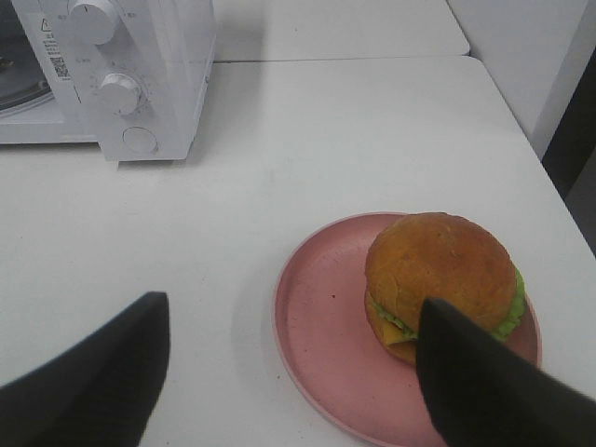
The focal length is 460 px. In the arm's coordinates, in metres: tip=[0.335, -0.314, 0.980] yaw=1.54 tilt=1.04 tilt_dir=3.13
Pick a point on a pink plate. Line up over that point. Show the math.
Pink plate: pixel (321, 326)
Spot straight below the gripper: below the picture
Offset right in the picture ≈ 0.019 m
Offset up in the picture ≈ 0.109 m
Picture right, in the arm's axes = (cos(yaw), sin(yaw)) = (cos(1.54), sin(1.54)) = (0.031, 1.000)
Picture up, in the arm's axes = (-sin(yaw), cos(yaw)) = (-1.000, 0.031)
Move = offset right × picture right + offset up × picture up = 0.019 × (0.031, 1.000) + 0.109 × (-1.000, 0.031) = (-0.108, 0.022) m
Goal = tip + move = (0.335, -0.314) + (-0.108, 0.022) = (0.227, -0.292) m
Distance to move = √((-0.108)² + 0.022²) = 0.110 m
Lined up before the move (within 0.02 m)? 0.110 ≥ 0.02, so no
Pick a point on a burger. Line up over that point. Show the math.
Burger: pixel (437, 270)
Spot straight below the gripper: below the picture
Offset right in the picture ≈ 0.078 m
Offset up in the picture ≈ 0.083 m
Picture right, in the arm's axes = (cos(yaw), sin(yaw)) = (cos(1.54), sin(1.54)) = (0.031, 1.000)
Picture up, in the arm's axes = (-sin(yaw), cos(yaw)) = (-1.000, 0.031)
Move = offset right × picture right + offset up × picture up = 0.078 × (0.031, 1.000) + 0.083 × (-1.000, 0.031) = (-0.081, 0.081) m
Goal = tip + move = (0.335, -0.314) + (-0.081, 0.081) = (0.254, -0.233) m
Distance to move = √((-0.081)² + 0.081²) = 0.115 m
Lined up before the move (within 0.02 m)? 0.115 ≥ 0.02, so no
